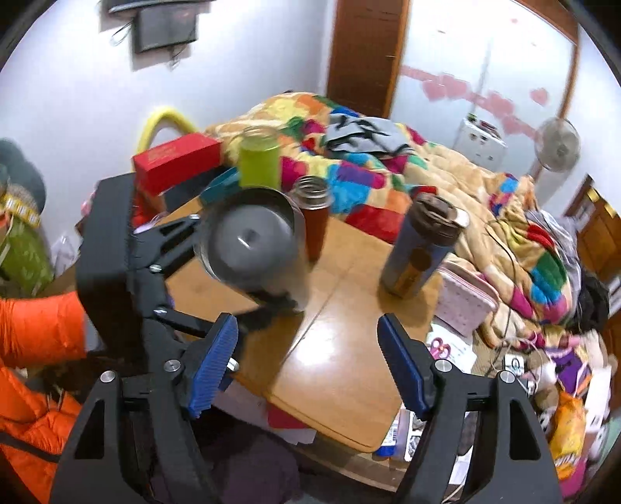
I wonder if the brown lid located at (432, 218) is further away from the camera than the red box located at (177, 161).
no
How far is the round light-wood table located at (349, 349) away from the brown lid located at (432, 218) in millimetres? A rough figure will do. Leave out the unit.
195
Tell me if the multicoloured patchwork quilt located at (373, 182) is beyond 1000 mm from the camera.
no
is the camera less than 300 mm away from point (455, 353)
no
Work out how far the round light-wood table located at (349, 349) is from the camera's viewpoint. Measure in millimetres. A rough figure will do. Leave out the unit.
295
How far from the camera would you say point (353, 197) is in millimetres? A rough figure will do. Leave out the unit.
608
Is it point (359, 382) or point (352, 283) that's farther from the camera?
point (352, 283)
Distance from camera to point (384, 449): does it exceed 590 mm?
no
